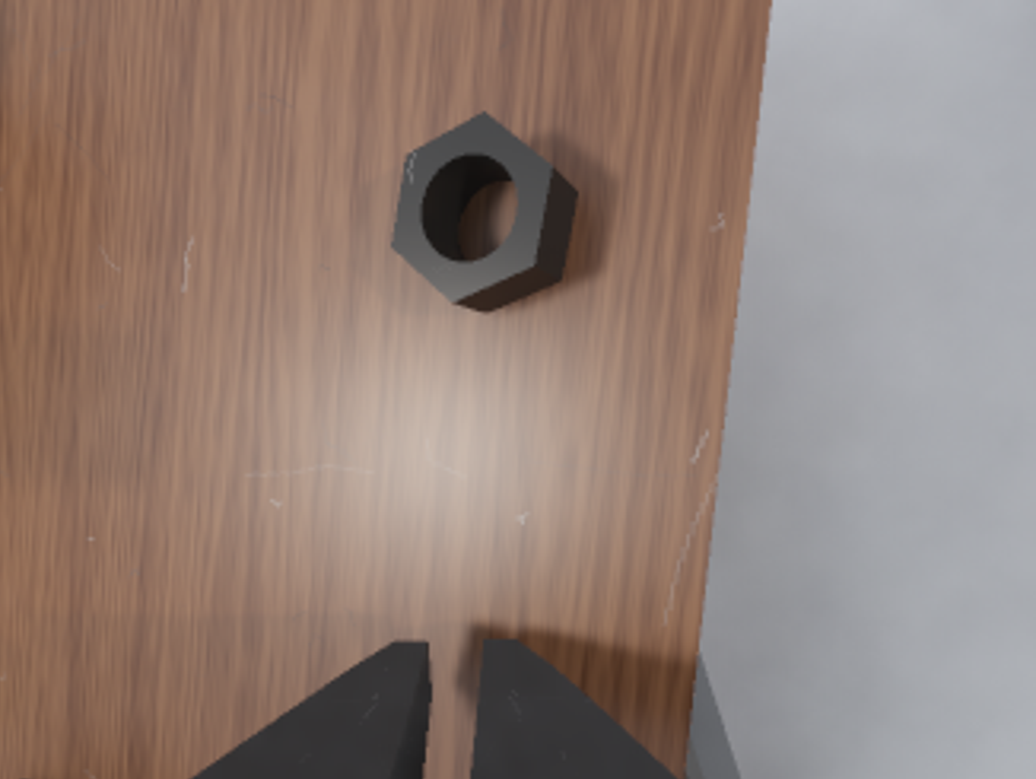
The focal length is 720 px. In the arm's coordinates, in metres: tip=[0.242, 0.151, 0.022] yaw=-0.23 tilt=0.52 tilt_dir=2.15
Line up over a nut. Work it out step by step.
Nut: at (452, 189)
Spot straight below the gripper: (476, 652)
Offset right in the picture ≈ 0.000 m
Offset up in the picture ≈ 0.081 m
Picture right, in the arm's axes = (cos(yaw), sin(yaw)) = (cos(-0.23), sin(-0.23)) = (0.974, -0.228)
Picture up, in the arm's axes = (-sin(yaw), cos(yaw)) = (0.228, 0.974)
Move = offset right × picture right + offset up × picture up = 0.000 × (0.974, -0.228) + 0.081 × (0.228, 0.974) = (0.018, 0.079) m
Target = tip + move = (0.242, 0.151) + (0.018, 0.079) = (0.260, 0.230) m
Distance to move = √(0.018² + 0.079²) = 0.081 m
Lined up before the move (within 0.02 m)? 0.081 ≥ 0.02, so no
